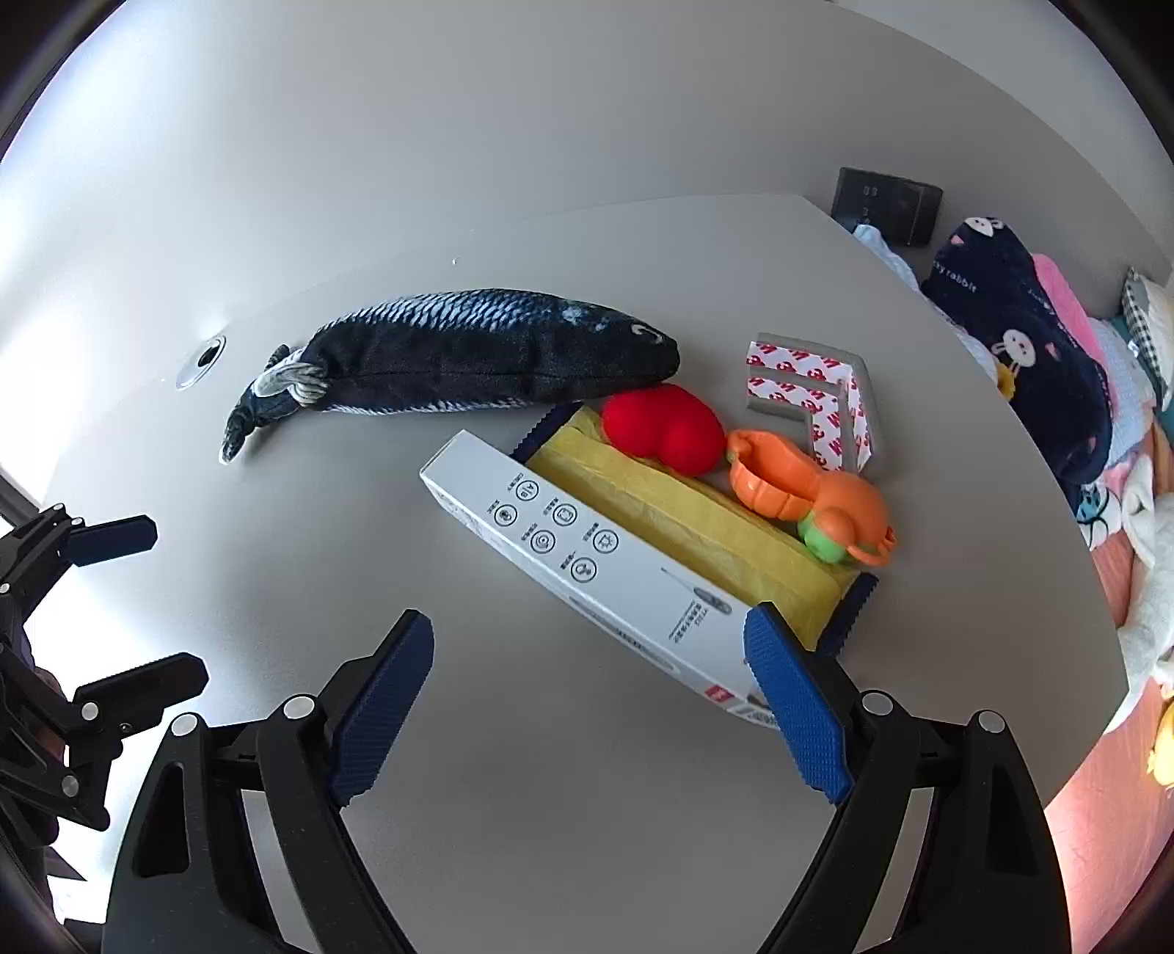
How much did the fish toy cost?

Can't tell from the photo.

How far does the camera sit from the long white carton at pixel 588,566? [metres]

0.141 m

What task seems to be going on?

A gripper seems to be getting ready to pick up or sort items on a table.

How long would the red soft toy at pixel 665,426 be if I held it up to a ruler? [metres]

0.049 m

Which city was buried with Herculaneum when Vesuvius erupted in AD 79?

Pompeii was buried along with Herculaneum in that eruption.

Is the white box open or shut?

It looks shut.

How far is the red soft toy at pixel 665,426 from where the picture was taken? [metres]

0.164 m

